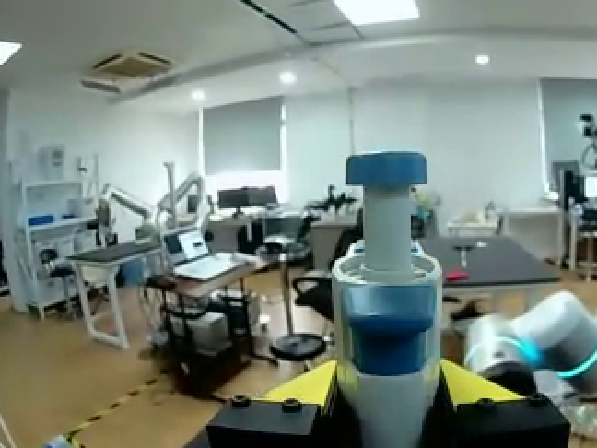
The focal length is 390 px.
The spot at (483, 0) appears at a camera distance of 2.47 m.
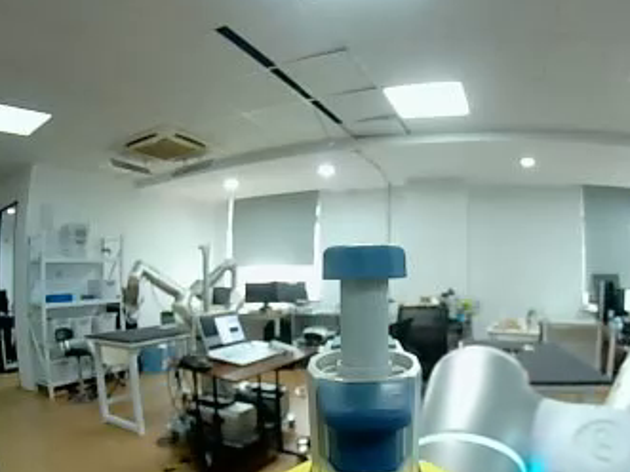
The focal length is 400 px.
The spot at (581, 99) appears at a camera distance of 2.57 m.
